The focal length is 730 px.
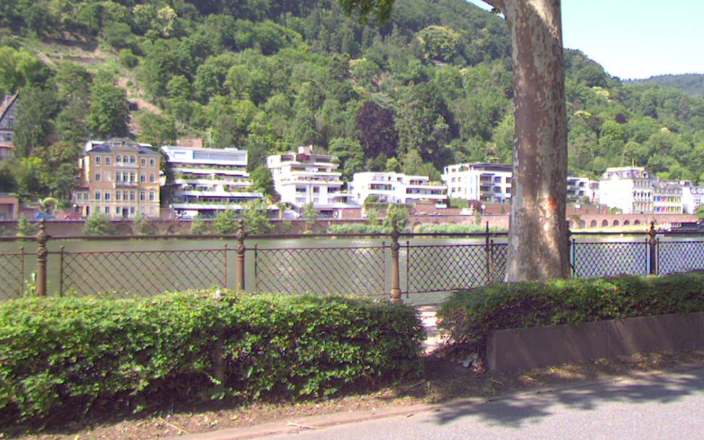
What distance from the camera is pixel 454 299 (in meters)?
7.07

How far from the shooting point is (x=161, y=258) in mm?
9532

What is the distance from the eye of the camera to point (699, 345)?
8.25 m

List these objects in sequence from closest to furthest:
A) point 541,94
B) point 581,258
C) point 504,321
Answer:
point 504,321, point 541,94, point 581,258

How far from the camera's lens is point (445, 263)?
38.6ft

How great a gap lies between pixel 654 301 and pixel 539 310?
169cm

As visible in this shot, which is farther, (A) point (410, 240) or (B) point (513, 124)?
(A) point (410, 240)

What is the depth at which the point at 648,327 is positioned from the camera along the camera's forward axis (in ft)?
26.4

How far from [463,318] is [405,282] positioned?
4398mm

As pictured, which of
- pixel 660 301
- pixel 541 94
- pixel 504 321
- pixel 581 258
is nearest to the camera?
pixel 504 321

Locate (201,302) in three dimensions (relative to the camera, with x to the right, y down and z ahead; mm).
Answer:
(-1131, 599, 5575)

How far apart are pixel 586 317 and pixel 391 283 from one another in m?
4.07

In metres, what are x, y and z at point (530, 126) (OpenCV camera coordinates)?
(2.30, -1.15, 9.23)

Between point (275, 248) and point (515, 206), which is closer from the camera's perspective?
point (515, 206)

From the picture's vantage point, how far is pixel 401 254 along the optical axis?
1138 cm

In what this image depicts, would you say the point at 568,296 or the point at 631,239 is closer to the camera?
the point at 568,296

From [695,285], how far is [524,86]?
10.2ft

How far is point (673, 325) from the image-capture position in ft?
26.9

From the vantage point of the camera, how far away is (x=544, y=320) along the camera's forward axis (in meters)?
7.30

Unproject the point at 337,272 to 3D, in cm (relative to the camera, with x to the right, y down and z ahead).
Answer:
(-20, 74, 1084)

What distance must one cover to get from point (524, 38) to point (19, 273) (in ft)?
22.6

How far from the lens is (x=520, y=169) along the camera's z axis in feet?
30.6

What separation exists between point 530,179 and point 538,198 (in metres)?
0.26
